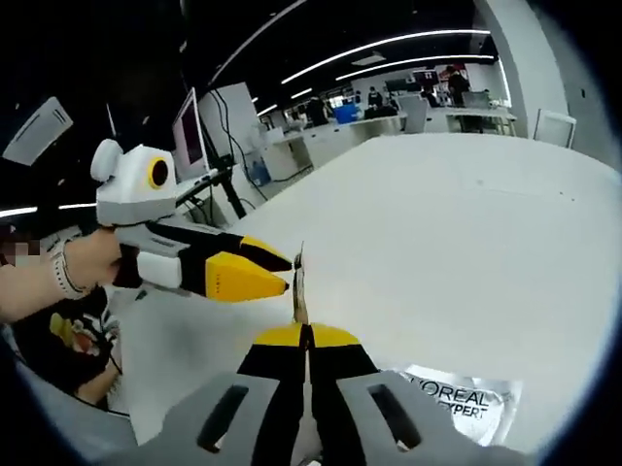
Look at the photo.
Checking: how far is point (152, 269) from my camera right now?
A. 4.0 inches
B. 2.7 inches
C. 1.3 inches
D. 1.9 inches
A
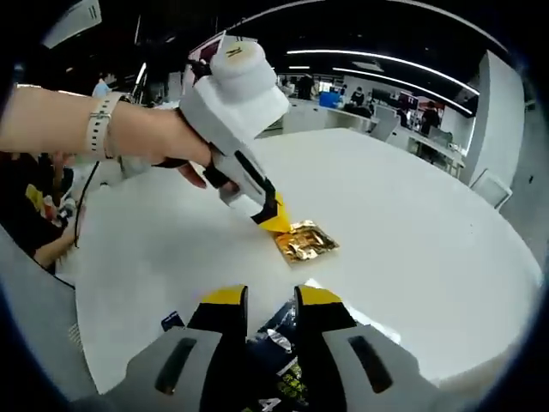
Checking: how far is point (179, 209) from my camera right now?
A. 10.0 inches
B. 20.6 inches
A
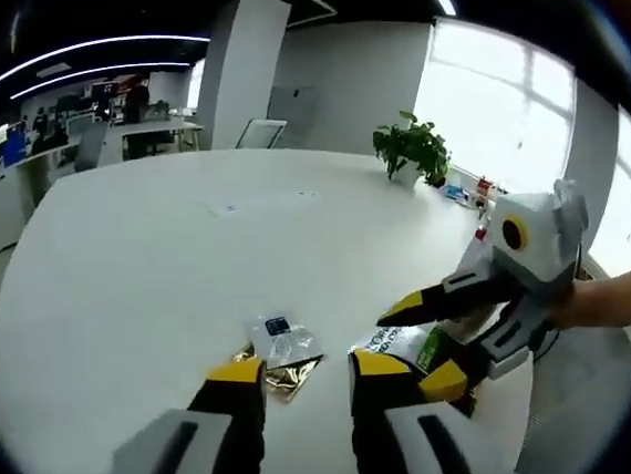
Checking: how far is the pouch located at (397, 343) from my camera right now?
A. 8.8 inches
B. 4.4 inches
A
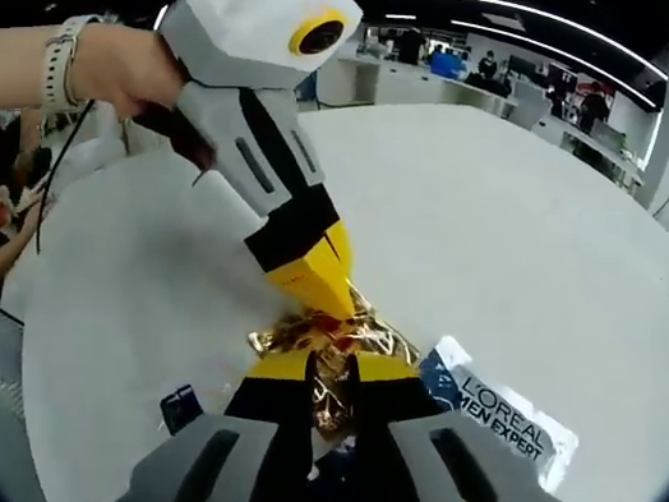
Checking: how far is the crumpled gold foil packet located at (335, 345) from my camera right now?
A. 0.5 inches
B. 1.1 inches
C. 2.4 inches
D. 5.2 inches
D
